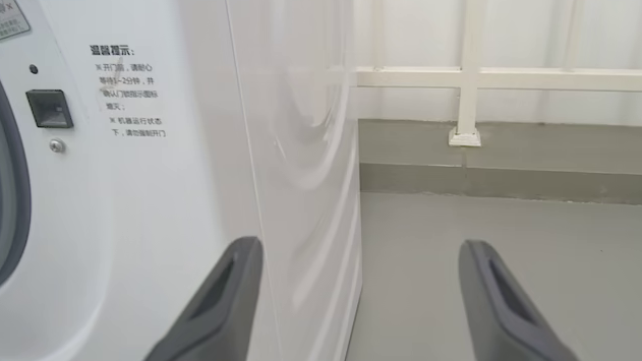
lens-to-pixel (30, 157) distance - 0.29 m
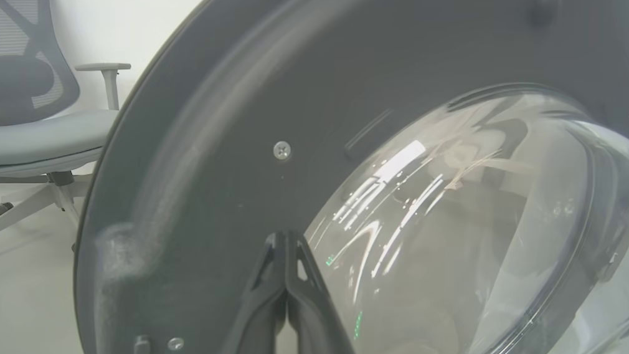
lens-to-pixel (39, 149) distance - 0.78 m
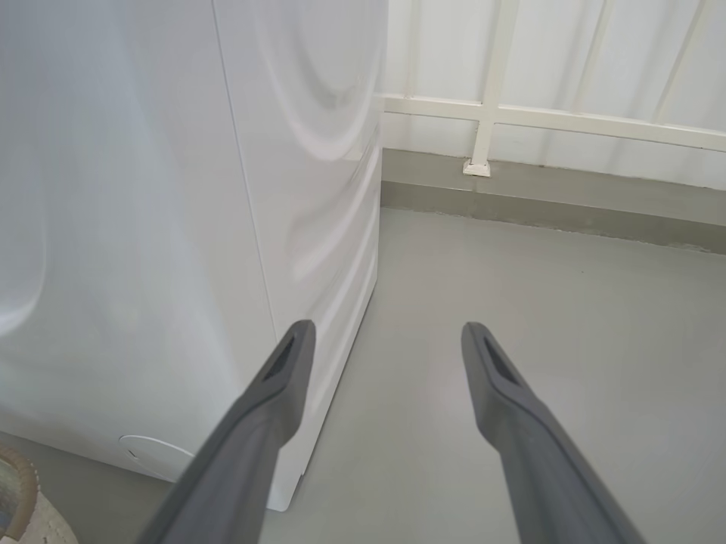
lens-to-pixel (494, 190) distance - 0.88 m
